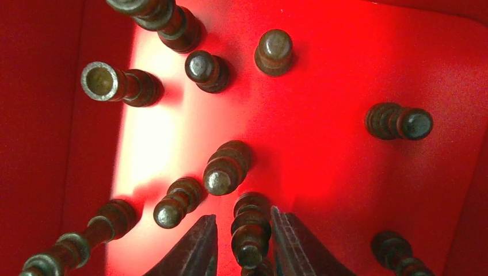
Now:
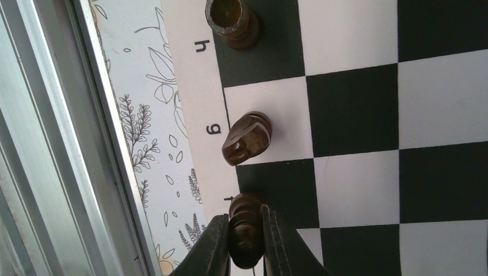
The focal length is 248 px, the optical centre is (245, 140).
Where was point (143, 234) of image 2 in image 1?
out of view
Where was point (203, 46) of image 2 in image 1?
out of view
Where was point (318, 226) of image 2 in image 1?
out of view
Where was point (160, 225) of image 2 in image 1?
out of view
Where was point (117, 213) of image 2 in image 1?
out of view
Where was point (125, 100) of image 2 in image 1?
out of view
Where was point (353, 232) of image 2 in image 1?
out of view
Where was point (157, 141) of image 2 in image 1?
out of view
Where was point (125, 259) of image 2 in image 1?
out of view
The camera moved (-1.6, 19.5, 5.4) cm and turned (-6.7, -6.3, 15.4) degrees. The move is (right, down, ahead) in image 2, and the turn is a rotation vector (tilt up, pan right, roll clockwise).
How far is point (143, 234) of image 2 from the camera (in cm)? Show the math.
Same point in image 1: out of view, so can't triangulate
Depth ≈ 14.8 cm
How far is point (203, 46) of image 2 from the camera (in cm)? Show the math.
Same point in image 1: out of view, so can't triangulate
Depth ≈ 10.9 cm
